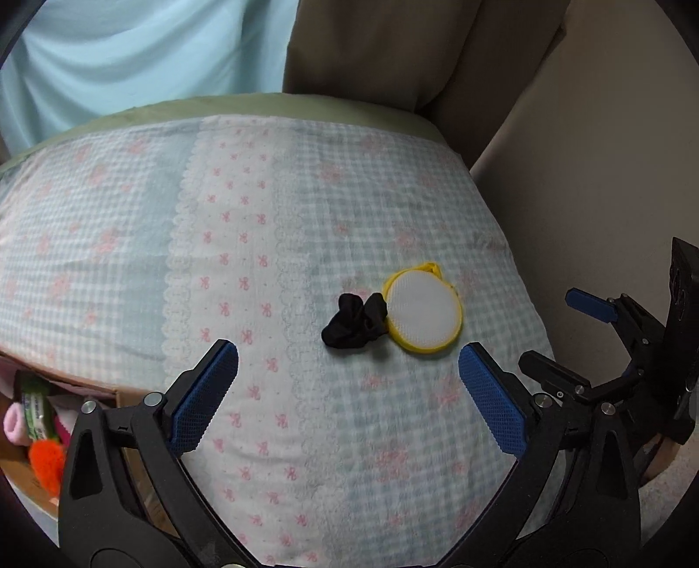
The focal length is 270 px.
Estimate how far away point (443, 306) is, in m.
0.320
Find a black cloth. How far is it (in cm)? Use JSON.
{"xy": [358, 324], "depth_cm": 27.4}
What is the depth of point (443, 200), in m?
0.439
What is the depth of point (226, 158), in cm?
36.9
